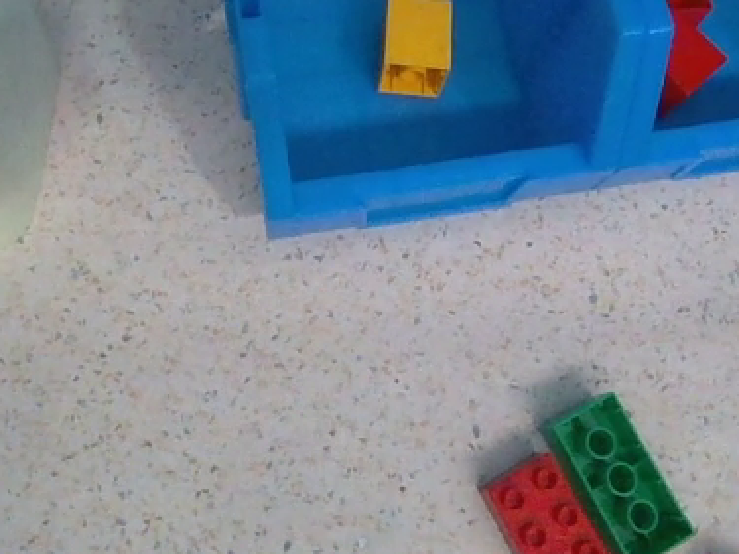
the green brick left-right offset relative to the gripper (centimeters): right 11.7
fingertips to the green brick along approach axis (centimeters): 15.4
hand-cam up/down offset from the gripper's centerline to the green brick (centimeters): down 20.5
